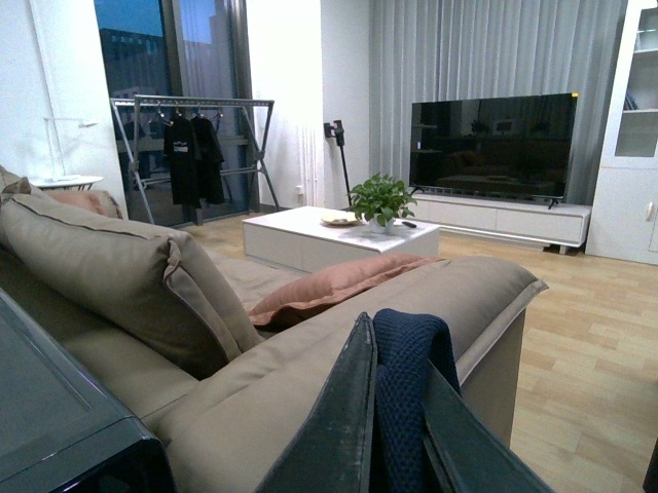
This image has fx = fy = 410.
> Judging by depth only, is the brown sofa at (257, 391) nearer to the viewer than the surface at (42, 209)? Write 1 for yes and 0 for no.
1
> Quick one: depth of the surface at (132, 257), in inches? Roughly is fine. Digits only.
25
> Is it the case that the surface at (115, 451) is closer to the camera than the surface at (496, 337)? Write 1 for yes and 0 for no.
1
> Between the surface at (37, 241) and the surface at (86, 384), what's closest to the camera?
surface at (86, 384)
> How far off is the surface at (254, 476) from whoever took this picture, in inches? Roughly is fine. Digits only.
16
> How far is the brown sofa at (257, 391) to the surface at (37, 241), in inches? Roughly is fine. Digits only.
25
